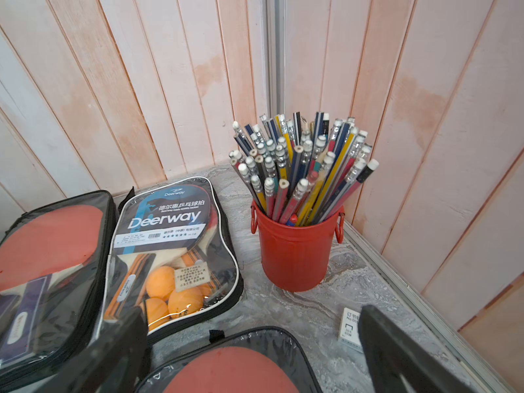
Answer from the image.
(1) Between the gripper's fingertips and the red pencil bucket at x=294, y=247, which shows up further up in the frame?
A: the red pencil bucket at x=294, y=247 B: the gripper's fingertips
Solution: A
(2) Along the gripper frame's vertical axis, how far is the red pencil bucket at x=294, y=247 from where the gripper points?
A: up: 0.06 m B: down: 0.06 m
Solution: B
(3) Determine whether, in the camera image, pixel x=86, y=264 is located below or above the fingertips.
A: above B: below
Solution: A
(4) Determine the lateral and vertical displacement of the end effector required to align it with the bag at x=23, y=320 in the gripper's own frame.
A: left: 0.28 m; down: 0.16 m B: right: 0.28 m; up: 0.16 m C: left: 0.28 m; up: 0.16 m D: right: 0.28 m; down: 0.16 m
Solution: A
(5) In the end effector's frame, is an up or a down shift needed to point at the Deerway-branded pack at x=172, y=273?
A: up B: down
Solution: B
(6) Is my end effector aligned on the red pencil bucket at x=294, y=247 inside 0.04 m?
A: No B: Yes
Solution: A
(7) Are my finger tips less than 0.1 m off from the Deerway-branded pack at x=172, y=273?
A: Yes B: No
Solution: B
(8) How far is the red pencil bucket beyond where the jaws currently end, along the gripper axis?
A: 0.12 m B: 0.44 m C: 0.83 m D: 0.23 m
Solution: A
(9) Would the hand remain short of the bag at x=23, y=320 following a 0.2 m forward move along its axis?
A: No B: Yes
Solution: A
